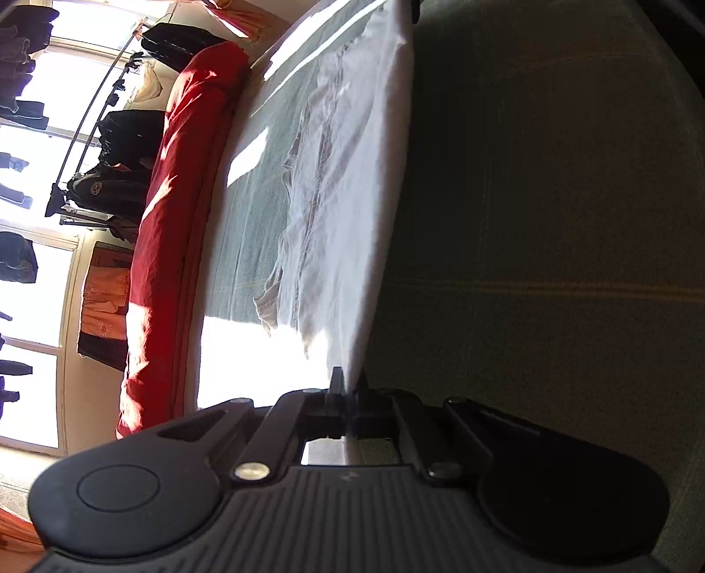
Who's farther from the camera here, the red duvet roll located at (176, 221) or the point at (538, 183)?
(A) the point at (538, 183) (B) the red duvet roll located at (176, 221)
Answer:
B
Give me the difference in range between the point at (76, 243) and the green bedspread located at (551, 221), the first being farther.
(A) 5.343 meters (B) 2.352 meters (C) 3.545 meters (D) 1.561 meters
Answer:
D
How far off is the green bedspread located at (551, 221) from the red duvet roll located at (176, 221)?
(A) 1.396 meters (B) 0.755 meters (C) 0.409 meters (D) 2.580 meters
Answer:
B
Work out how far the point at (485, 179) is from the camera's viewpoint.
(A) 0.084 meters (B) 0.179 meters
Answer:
B
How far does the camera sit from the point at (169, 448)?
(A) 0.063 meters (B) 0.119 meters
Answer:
A
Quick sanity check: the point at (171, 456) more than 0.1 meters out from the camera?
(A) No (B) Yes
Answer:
A
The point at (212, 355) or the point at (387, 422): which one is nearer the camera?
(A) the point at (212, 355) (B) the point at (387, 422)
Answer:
B
